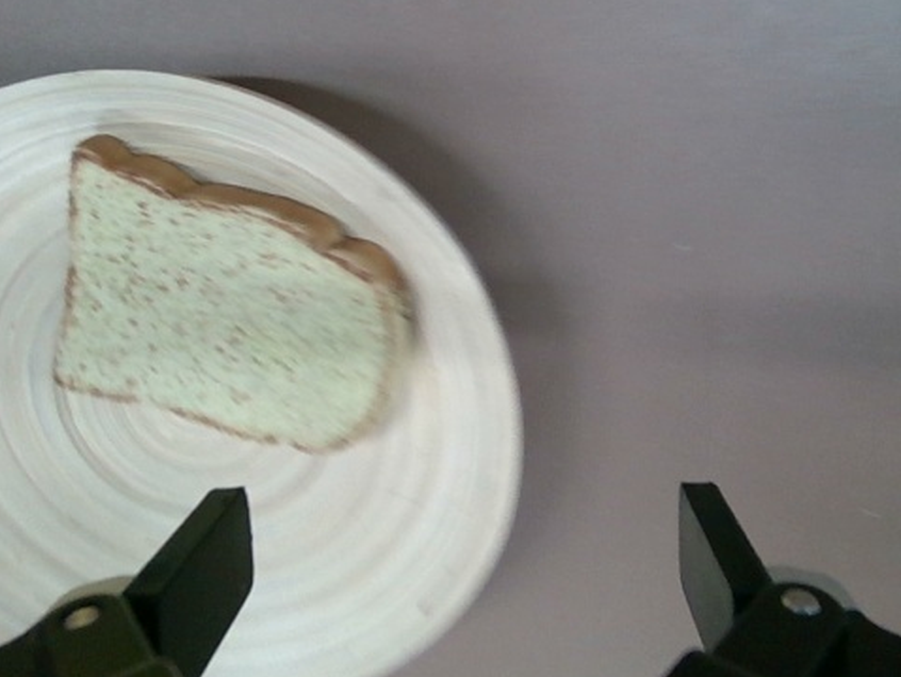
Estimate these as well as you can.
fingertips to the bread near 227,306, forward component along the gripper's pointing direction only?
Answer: About 13.6 centimeters
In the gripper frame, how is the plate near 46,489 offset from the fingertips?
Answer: 20.9 centimeters to the left, then 8.2 centimeters down, then 17.2 centimeters forward
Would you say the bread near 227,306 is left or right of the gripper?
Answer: Left
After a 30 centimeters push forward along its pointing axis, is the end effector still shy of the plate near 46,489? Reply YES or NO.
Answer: NO
